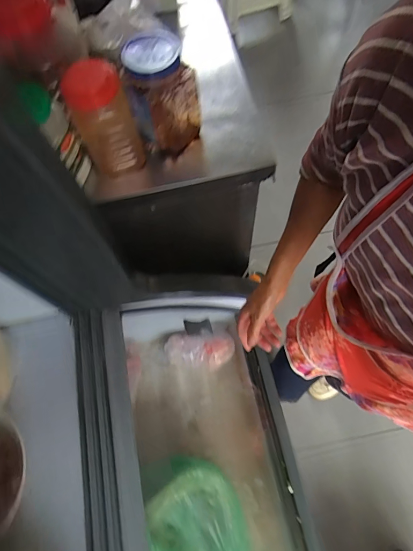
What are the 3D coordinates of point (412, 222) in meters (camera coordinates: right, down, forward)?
(0.147, -0.038, 0.248)

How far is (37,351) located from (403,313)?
636 millimetres

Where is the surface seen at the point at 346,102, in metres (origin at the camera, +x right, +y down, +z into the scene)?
(0.116, -0.143, 0.287)

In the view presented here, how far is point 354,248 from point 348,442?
111.7 centimetres

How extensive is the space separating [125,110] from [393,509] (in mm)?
1337

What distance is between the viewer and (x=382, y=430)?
117.8 cm

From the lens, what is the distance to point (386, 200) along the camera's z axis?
0.259m

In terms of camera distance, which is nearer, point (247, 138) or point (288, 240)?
point (288, 240)

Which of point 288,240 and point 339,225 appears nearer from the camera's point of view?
point 339,225

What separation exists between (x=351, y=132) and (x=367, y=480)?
48.47 inches

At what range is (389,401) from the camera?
0.645 m

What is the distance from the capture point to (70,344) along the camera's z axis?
0.718 metres

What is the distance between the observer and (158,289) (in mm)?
678

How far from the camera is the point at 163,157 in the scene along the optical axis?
2.405 feet

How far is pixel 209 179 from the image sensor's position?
0.712m

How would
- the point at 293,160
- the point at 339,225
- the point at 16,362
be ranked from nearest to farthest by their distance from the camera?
1. the point at 339,225
2. the point at 16,362
3. the point at 293,160

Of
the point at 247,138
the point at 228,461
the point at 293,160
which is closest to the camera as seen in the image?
the point at 247,138

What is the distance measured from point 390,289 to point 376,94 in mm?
153

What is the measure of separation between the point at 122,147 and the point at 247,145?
25.5 centimetres

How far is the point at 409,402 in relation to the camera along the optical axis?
596 millimetres

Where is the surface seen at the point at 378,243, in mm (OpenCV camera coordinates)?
(141, -27, 284)

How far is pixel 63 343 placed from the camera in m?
0.707
